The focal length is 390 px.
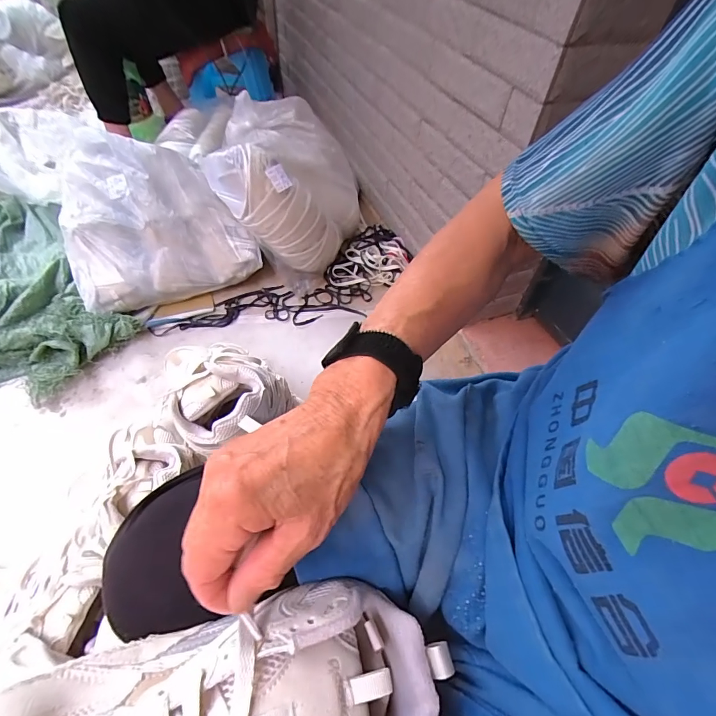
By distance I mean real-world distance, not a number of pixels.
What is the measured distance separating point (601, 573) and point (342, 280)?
2.965 ft

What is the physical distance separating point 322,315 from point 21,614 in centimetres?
71.4

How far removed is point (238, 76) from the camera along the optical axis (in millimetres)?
1608

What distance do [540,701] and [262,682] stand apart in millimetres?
169

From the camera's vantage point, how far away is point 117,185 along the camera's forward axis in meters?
0.88

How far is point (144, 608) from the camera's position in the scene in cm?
22.8

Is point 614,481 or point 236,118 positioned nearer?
point 614,481

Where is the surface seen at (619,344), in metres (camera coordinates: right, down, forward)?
(0.151, -0.008, 0.226)

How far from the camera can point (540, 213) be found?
0.26 metres

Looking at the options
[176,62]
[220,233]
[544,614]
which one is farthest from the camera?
[176,62]

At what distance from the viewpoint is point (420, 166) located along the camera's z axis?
890 mm

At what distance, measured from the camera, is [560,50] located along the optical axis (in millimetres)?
500

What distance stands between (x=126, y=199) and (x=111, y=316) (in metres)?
0.27

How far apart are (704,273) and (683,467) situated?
0.290 ft

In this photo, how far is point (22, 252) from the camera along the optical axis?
1108mm

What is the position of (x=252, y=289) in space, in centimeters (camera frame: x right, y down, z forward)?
(-27.5, -17.8, 102.0)

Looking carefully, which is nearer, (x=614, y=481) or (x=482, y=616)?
(x=614, y=481)

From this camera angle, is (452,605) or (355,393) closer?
(355,393)

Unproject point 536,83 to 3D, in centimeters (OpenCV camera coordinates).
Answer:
(25.1, -38.6, 54.8)

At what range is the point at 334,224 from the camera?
0.99 m

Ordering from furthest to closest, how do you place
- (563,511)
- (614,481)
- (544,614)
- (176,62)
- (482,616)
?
(176,62) → (482,616) → (544,614) → (563,511) → (614,481)

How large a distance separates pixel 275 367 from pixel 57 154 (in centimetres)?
104.7

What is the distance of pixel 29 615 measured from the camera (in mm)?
434
